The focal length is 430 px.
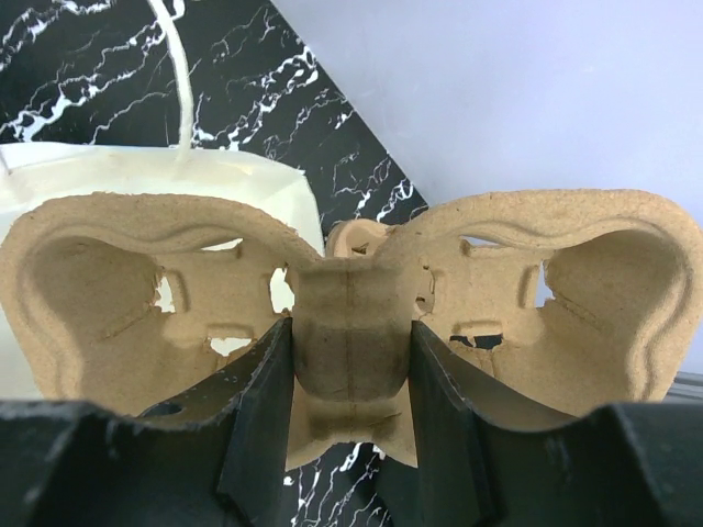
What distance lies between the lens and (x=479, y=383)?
8.6cm

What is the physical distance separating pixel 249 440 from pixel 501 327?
13.1 centimetres

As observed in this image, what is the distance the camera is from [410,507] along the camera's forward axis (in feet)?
1.749

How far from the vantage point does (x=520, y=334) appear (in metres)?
0.177

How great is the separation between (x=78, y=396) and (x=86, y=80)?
39.3 cm

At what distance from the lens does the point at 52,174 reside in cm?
18.2

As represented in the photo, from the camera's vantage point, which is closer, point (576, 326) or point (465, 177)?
point (576, 326)

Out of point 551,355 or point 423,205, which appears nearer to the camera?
point 551,355

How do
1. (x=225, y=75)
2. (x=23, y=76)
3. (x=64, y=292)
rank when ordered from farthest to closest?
1. (x=225, y=75)
2. (x=23, y=76)
3. (x=64, y=292)

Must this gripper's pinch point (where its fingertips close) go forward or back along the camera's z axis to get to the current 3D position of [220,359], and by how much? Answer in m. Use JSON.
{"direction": "forward", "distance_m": 0.026}

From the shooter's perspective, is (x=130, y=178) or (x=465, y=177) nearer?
(x=130, y=178)

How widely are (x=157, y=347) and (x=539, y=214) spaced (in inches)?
5.88

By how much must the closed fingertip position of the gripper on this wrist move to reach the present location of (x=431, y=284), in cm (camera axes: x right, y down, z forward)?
(3.1, -1.3, 1.9)

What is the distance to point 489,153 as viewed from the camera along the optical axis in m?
0.513

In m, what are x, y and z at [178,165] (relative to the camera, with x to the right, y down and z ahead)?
(-0.084, -0.049, 0.204)

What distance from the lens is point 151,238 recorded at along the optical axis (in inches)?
4.69

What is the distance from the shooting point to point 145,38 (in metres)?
0.447

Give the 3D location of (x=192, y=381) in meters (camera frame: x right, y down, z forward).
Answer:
(-0.065, 0.045, 0.171)

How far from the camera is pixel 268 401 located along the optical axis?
0.088m

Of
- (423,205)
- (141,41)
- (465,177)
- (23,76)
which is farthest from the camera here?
(423,205)

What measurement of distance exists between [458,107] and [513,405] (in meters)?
0.474

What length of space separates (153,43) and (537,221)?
482mm

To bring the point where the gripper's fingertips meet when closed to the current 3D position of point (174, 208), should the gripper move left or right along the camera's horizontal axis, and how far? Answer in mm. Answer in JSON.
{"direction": "left", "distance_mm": 47}

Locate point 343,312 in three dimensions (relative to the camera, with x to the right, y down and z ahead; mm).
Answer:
(-4, 13, 128)

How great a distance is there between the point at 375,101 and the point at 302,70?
0.100 meters

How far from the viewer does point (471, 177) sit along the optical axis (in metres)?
0.559

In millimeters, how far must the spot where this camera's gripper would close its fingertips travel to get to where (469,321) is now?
56
